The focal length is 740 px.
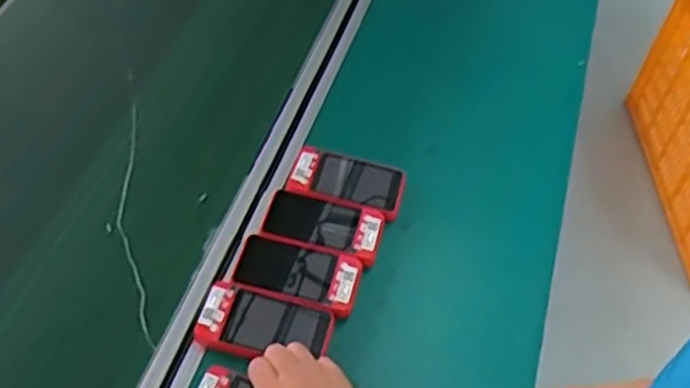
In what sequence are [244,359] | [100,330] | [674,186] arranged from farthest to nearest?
[674,186], [100,330], [244,359]

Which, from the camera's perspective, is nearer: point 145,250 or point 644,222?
point 145,250

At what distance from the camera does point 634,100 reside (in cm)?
194.4

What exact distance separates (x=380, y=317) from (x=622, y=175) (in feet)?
4.491

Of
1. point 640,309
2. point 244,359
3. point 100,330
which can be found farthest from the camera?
point 640,309

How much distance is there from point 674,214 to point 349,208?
1.228m

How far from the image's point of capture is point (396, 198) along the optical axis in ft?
2.604

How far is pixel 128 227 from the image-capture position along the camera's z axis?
739mm

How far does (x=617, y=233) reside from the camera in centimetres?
186.2

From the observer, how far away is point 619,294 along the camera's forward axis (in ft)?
6.390

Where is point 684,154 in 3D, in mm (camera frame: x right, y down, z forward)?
(788, -92, 1719)

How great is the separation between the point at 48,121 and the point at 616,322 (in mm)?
1617

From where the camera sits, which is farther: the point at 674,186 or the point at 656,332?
the point at 656,332

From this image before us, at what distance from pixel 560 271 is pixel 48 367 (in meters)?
1.488

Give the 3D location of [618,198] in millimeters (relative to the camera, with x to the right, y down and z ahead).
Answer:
(687, 11, 1862)

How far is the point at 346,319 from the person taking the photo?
2.315 ft

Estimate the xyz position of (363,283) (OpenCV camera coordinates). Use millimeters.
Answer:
(18, 87, 726)

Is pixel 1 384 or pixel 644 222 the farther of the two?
pixel 644 222

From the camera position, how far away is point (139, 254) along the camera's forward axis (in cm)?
73.5

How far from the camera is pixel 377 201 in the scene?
0.781 metres

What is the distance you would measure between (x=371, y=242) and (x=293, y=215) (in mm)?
87

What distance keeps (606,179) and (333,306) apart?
1375 mm

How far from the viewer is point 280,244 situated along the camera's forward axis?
29.35 inches
